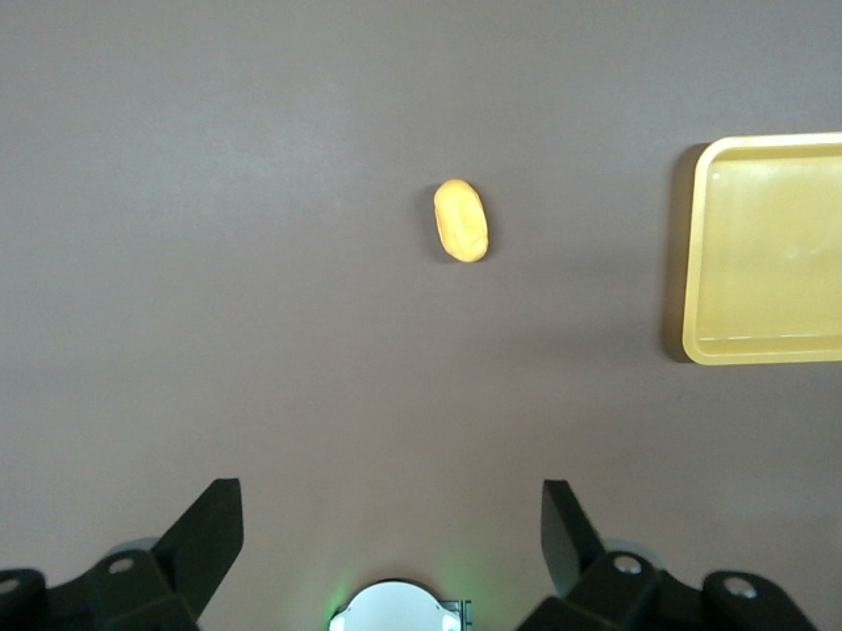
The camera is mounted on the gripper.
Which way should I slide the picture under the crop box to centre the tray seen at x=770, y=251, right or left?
left
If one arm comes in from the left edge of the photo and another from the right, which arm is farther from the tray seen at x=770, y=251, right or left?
left
